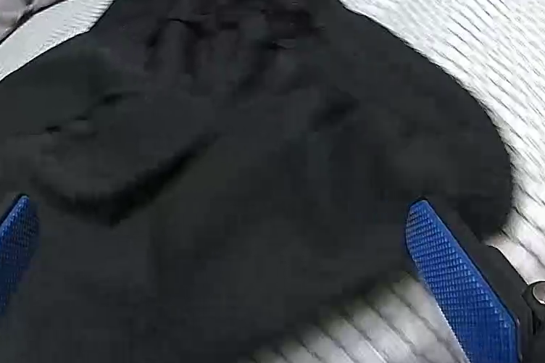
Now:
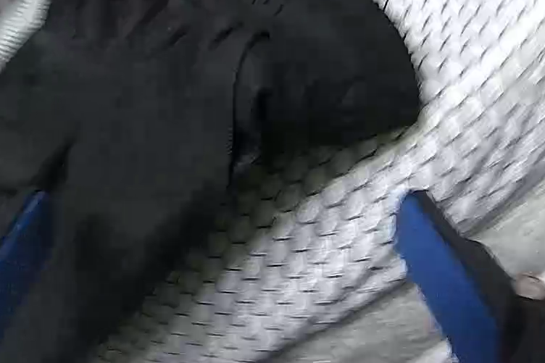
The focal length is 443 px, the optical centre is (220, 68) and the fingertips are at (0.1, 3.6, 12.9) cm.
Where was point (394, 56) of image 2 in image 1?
[493, 165]
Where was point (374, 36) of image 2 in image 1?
[476, 141]
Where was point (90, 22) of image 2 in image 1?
[168, 53]
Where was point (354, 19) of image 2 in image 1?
[457, 120]
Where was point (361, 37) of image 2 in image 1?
[461, 139]
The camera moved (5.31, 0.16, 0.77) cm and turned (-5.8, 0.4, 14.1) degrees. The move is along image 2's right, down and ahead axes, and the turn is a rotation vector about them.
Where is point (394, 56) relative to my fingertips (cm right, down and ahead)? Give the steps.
Same point in image 1: (493, 165)
Lens distortion: too large to triangulate
Depth by eye ~ 13.5 cm
Right of the camera ~ 5.6 cm
Down from the camera ~ -0.4 cm
Offset = (right, down, depth) - fingertips = (5.6, -0.4, 13.5) - (0.1, 3.6, 12.9) = (5.5, -4.0, 0.6) cm
Would the fingertips close on that exact spot? no
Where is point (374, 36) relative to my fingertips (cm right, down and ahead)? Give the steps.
Same point in image 1: (476, 141)
Lens distortion: too large to triangulate
Depth by eye ~ 14.0 cm
Right of the camera ~ 5.1 cm
Down from the camera ~ -1.1 cm
Offset = (right, down, depth) - fingertips = (5.1, -1.1, 14.0) - (0.1, 3.6, 12.9) = (5.0, -4.7, 1.1) cm
Would the fingertips close on that exact spot? no
